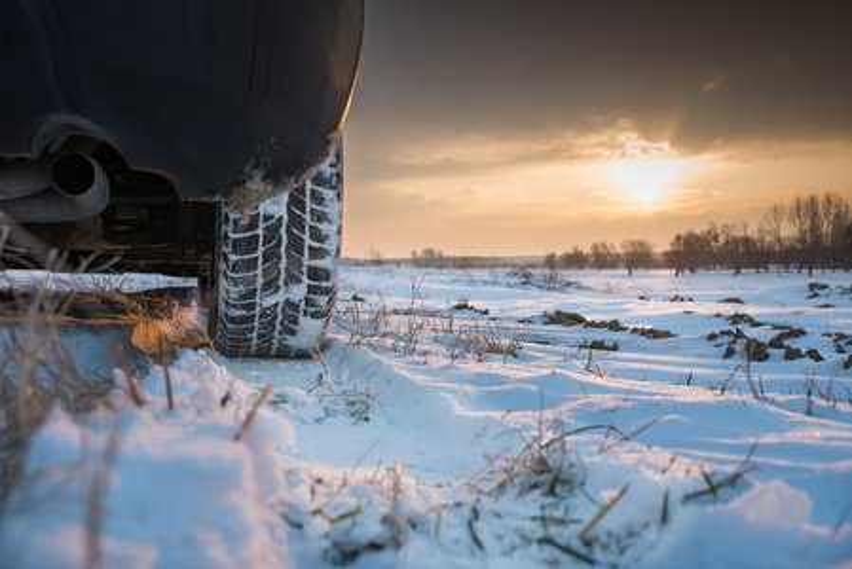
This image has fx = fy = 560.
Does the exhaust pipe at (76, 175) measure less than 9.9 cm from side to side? Yes.
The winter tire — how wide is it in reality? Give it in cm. 21.9
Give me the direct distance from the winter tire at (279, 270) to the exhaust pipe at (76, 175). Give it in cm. 31.3
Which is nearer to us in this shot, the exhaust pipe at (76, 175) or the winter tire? exhaust pipe
